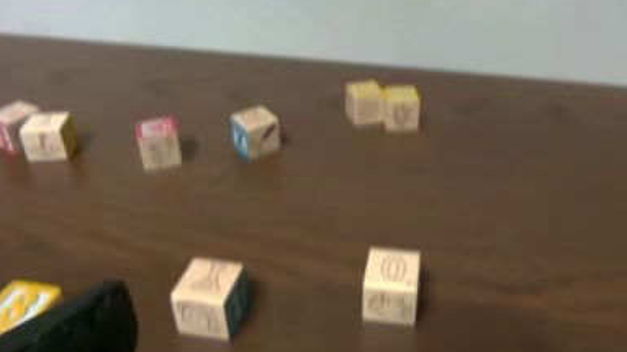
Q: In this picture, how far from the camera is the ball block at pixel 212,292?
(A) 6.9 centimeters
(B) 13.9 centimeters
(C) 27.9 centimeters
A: C
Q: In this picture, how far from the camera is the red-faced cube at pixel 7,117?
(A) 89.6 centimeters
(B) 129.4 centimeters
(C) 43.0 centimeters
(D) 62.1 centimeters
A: C
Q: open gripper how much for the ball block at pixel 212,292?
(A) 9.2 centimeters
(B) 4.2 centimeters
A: B
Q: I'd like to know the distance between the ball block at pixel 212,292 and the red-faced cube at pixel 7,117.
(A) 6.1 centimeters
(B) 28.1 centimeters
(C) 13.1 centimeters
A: B
